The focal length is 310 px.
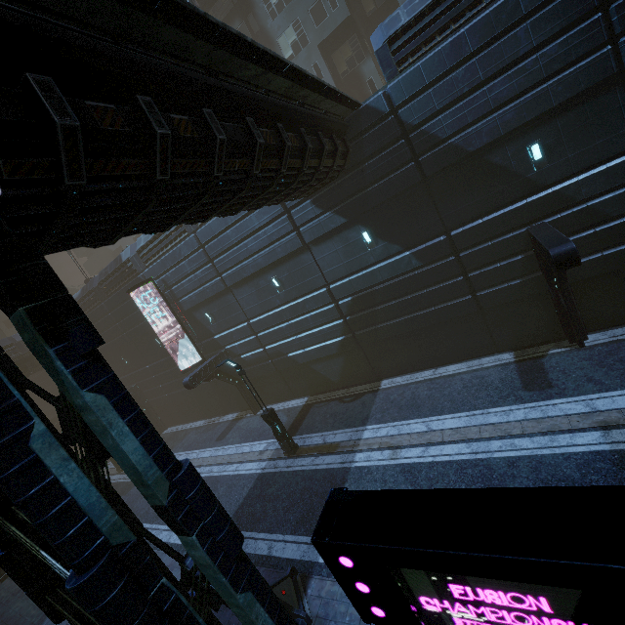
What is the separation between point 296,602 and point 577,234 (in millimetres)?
14689

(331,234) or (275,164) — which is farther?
(331,234)

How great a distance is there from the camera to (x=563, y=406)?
994 cm

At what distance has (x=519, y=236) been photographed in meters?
11.8

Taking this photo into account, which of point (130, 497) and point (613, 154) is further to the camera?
point (130, 497)

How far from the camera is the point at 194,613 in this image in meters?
3.31

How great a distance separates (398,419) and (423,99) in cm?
1246

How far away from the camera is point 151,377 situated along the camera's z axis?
2583 cm

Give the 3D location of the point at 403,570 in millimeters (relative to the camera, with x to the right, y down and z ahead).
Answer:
(740, 2092, 2531)

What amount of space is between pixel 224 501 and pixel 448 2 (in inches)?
831

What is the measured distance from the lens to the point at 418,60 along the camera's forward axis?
11219 millimetres

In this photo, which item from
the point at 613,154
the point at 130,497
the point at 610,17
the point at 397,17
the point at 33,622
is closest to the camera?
the point at 610,17

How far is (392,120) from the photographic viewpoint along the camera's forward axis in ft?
39.1

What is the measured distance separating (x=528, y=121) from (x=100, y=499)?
14415 millimetres

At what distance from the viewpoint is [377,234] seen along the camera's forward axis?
1409 cm

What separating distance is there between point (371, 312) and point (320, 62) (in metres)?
21.5

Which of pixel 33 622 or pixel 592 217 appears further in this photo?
pixel 33 622

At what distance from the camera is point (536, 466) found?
28.4 feet

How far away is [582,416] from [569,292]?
4.78 m

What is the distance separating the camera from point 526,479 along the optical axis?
848 cm

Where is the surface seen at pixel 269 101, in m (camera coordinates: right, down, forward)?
(-1.03, -4.99, 7.38)

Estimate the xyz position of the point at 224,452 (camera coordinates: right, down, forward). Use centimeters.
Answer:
(-526, 835, 1861)

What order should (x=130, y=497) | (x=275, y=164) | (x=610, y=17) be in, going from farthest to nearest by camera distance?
(x=130, y=497), (x=610, y=17), (x=275, y=164)
